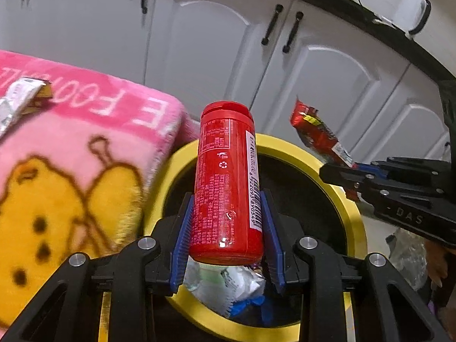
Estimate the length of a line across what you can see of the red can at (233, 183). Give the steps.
True size ≈ 3.1 cm
Edge pixels: (195, 180), (258, 185)
Size in the image = √((258 − 195)² + (185 − 180)²) = 63 px
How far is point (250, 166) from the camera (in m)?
0.117
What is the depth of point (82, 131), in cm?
19.7
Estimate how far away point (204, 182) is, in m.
0.109
